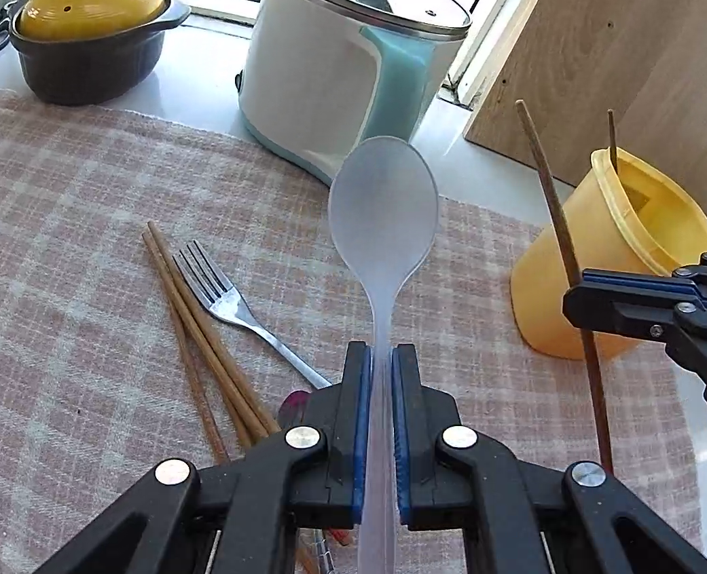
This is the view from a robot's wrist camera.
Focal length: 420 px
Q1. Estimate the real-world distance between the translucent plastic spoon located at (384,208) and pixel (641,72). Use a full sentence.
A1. The straight-line distance between the translucent plastic spoon located at (384,208) and pixel (641,72) is 17.7 in.

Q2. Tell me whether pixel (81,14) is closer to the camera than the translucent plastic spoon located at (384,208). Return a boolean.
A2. false

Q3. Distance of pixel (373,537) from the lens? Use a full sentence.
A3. The range from the camera to pixel (373,537) is 4.6 in.

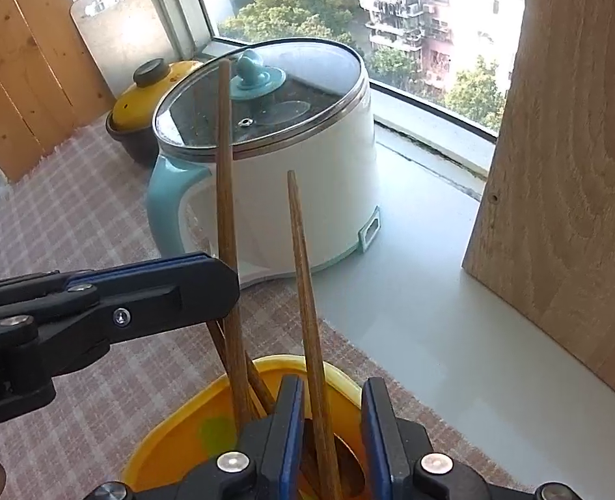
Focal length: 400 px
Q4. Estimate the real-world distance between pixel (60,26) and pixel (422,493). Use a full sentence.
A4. The straight-line distance between pixel (60,26) and pixel (422,493) is 31.0 in.

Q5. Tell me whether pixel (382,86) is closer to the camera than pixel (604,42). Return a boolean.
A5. false

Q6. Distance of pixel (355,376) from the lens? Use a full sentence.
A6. The range from the camera to pixel (355,376) is 11.3 in.

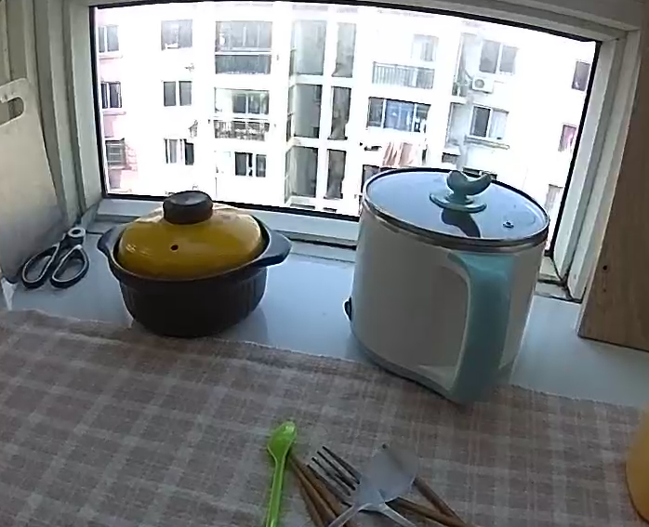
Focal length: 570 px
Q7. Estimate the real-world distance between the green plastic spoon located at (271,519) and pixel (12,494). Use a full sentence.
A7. The straight-line distance between the green plastic spoon located at (271,519) and pixel (12,494) is 8.0 in.

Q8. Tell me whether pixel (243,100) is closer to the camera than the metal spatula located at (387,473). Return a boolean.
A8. false

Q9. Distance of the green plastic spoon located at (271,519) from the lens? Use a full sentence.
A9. The range from the camera to the green plastic spoon located at (271,519) is 14.0 in.

